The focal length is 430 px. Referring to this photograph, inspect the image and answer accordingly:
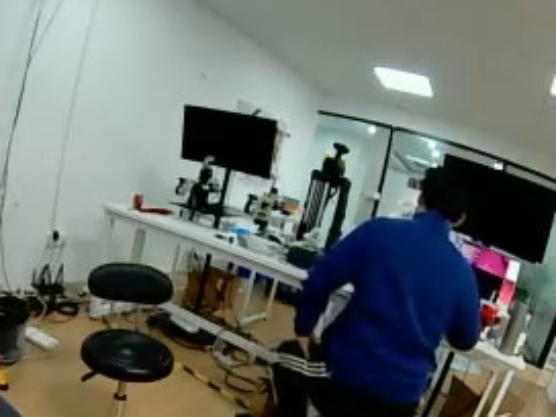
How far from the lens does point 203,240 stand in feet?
6.83

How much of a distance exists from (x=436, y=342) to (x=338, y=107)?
5.20 m

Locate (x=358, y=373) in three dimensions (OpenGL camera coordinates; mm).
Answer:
(288, -527, -1353)

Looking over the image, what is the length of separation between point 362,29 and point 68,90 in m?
2.53

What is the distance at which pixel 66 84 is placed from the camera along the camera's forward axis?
2.66m

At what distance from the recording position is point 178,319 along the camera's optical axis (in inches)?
99.35

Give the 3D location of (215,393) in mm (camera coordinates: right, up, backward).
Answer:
(-301, -942, -2045)

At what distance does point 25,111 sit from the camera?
2.42 metres

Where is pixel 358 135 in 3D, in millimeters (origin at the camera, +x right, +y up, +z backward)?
(1167, 1054, -6043)

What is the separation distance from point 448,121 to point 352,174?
5.274ft

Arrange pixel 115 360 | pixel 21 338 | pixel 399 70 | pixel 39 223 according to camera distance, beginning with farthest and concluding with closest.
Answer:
pixel 399 70 → pixel 39 223 → pixel 21 338 → pixel 115 360

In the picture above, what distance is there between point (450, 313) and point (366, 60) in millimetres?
3644

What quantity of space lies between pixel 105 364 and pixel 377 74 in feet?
14.56

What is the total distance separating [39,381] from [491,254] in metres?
2.27

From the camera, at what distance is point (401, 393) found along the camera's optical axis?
1.33m

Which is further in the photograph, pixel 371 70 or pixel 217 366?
pixel 371 70

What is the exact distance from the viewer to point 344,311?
4.792 ft

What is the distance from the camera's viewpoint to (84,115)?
285.7 centimetres

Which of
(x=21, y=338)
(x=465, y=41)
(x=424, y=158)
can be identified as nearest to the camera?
(x=21, y=338)

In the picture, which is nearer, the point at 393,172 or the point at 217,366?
the point at 217,366

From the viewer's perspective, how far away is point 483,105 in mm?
4452

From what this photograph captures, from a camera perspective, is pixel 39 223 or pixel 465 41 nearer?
pixel 39 223

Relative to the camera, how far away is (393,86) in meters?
4.98
